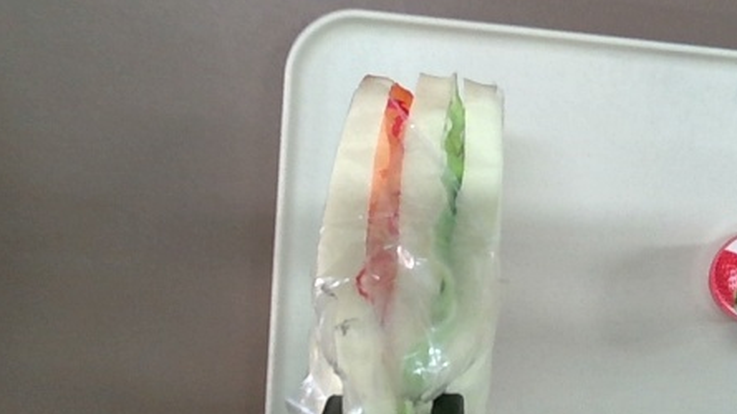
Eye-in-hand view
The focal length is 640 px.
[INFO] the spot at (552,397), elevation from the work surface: 0 mm.
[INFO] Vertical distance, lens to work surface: 331 mm.
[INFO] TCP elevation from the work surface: 176 mm.
